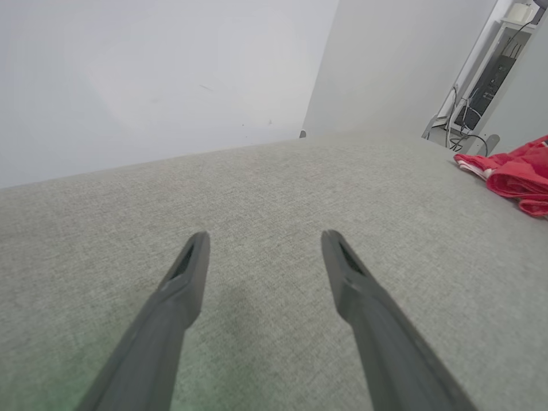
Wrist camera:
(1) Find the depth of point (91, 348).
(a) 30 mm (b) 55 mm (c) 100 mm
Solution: c
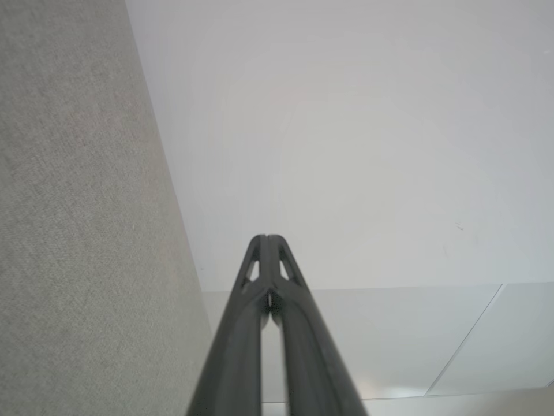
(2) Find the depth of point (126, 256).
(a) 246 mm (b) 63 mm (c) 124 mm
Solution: a
